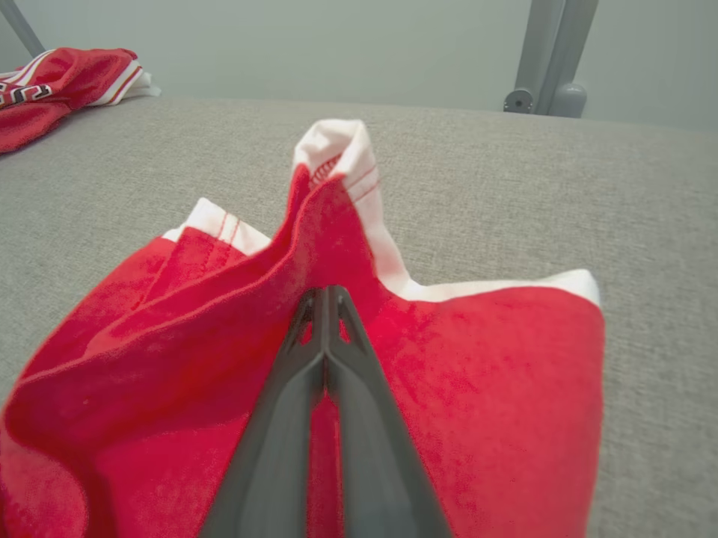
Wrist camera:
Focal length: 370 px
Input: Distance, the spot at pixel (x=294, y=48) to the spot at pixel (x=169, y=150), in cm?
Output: 39.3 centimetres
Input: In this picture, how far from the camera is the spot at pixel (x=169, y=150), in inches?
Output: 11.0 inches
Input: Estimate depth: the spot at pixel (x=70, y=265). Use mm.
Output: 204 millimetres
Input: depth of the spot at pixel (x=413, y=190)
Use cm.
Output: 21.8 centimetres
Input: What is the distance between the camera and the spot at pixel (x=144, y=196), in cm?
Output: 23.9 centimetres
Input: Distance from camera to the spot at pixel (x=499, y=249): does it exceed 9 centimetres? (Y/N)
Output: Y
